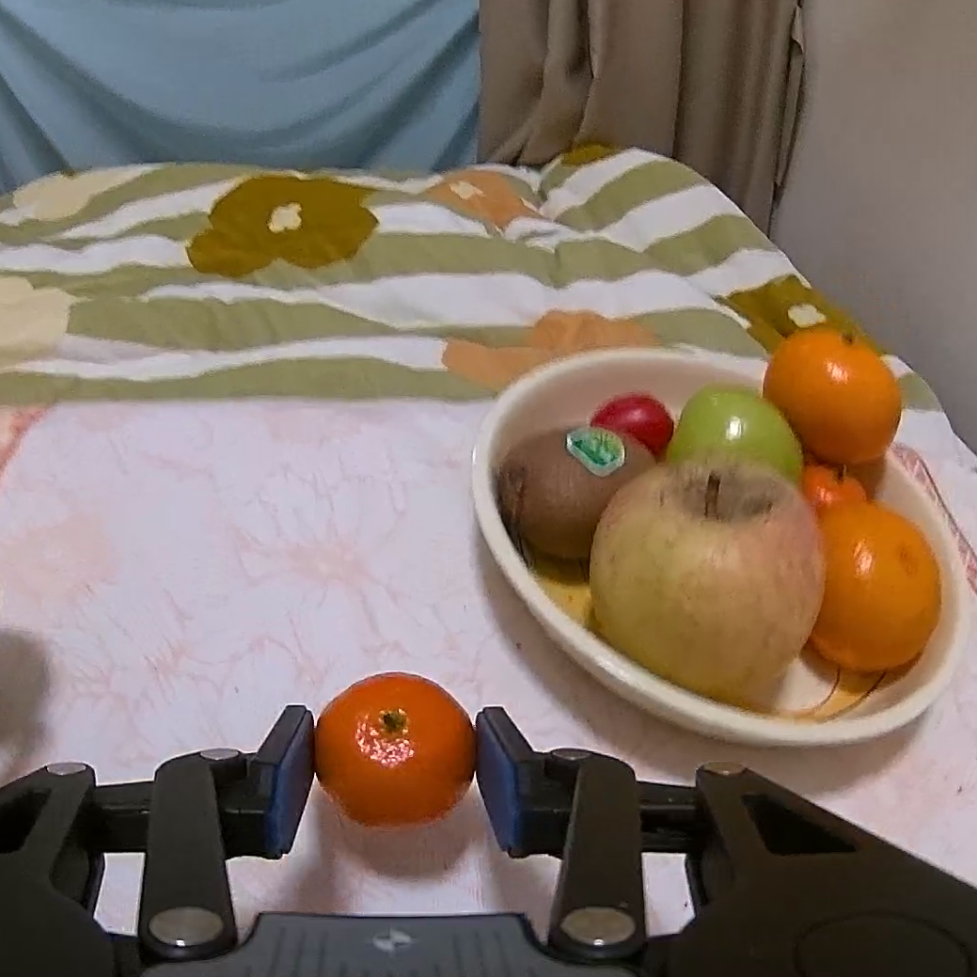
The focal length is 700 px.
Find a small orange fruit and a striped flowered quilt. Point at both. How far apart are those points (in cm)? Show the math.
Small orange fruit: pixel (391, 740), depth ≈ 13.0 cm
Striped flowered quilt: pixel (146, 281), depth ≈ 78.7 cm
Difference across the image ≈ 48.5 cm
Depth difference = 78.7 − 13.0 = 65.7 cm
Distance = √(difference across the image² + depth difference²) = √(48.5² + 65.7²) = 81.7 cm
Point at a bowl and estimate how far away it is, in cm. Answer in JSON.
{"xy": [585, 384], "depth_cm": 28.5}
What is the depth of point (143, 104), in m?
1.158
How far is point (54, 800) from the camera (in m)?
0.081
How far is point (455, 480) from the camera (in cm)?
27.9
